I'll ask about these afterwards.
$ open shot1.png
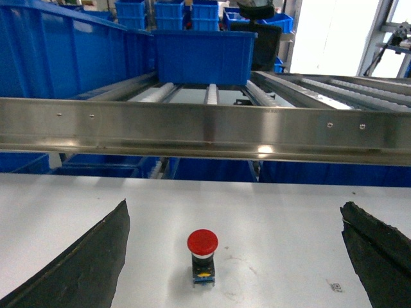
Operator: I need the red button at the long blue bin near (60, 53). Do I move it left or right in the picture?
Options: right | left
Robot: left
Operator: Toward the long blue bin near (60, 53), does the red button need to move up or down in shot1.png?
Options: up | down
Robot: up
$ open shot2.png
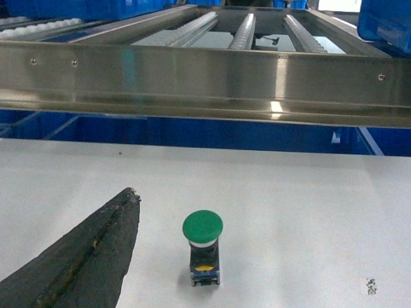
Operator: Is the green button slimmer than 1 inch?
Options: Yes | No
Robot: No
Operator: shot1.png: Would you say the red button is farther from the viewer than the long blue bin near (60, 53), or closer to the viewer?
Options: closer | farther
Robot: closer
